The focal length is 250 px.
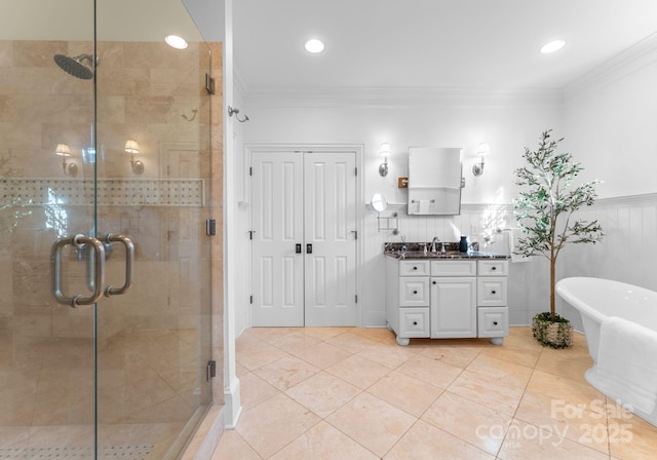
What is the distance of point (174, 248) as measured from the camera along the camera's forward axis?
4.36 ft

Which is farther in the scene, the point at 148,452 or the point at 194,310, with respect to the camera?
the point at 194,310

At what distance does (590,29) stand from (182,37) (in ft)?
10.2

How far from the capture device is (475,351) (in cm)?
238

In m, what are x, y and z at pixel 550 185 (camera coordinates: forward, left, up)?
(2.54, -2.22, 0.45)

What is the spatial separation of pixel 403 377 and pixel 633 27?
339 cm

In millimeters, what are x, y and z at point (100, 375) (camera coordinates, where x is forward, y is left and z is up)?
(1059, 949, -604)

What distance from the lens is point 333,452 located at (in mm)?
1312

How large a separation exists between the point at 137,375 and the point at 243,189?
6.68 ft

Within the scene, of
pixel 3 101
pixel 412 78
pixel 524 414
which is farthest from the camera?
pixel 412 78

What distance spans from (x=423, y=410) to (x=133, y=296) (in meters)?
1.76

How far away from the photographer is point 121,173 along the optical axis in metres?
1.12

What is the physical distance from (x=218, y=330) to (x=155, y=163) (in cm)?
97

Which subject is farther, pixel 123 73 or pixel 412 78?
pixel 412 78

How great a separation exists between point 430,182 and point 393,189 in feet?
1.41

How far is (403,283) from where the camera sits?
2502 mm

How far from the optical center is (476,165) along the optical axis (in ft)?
9.92

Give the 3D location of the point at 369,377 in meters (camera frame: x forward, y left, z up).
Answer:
(1.98, -0.32, -1.15)

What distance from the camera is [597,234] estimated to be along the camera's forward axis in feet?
8.79

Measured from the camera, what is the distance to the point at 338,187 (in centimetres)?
301

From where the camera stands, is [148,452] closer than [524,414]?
Yes

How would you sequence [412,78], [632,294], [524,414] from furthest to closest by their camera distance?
[412,78] > [632,294] > [524,414]

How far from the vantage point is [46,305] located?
3.71 ft
